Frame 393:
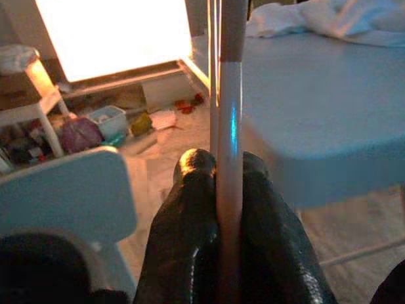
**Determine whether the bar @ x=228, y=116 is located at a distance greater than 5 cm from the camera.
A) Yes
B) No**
A)

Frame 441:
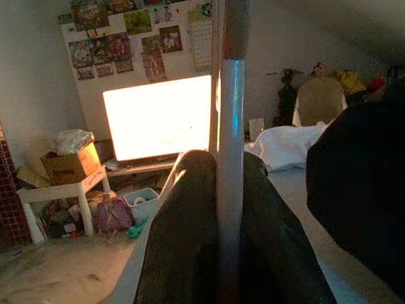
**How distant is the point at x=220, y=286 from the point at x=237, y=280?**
0.4 cm

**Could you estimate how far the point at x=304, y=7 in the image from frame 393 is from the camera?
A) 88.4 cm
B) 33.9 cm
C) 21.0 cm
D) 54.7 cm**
D)

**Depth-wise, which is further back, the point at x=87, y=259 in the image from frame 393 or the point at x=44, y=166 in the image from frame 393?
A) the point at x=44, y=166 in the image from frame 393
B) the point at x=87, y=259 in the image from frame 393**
A)

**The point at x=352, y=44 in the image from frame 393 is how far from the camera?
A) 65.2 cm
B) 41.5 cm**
B)

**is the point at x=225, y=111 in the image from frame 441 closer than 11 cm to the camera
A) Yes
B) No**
A)

